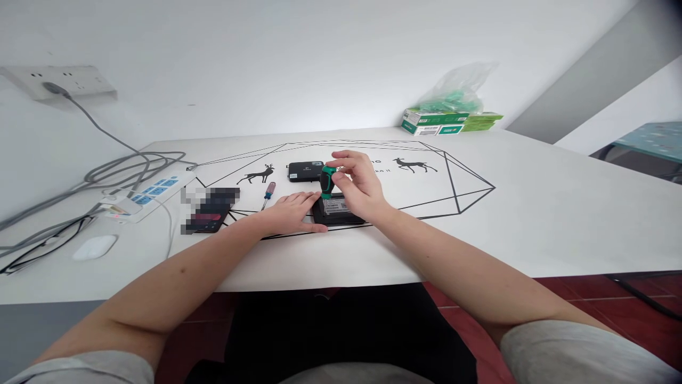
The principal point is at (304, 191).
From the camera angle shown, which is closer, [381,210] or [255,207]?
[381,210]

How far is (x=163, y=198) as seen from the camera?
0.43m

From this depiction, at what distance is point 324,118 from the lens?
3.442 ft

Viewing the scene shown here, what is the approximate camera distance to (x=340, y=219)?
346 mm

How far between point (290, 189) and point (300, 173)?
2.84 inches

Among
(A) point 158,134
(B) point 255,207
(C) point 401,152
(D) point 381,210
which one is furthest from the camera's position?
(A) point 158,134

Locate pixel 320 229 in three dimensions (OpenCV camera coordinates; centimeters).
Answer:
(3.1, 9.8, 32.5)

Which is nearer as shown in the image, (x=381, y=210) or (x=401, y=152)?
(x=381, y=210)

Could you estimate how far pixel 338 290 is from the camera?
63.8 centimetres

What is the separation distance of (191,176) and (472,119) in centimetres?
107.7

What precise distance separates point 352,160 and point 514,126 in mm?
1171

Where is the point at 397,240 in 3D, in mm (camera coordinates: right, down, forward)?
(138, 97, 248)

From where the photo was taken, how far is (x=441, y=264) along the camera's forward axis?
22.3cm

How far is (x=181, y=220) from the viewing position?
1.246 feet

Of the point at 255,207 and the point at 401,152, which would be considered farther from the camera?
the point at 401,152

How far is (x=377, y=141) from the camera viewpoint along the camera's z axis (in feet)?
2.12

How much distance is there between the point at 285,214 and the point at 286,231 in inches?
1.67

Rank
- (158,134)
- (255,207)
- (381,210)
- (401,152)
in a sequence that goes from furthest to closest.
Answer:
(158,134) → (401,152) → (255,207) → (381,210)

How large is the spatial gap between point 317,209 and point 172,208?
356 mm

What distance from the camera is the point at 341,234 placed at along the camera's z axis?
0.33 m

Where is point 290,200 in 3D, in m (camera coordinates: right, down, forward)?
(-0.031, 0.028, 0.368)

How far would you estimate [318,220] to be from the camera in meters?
0.34

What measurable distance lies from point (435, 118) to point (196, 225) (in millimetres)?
919
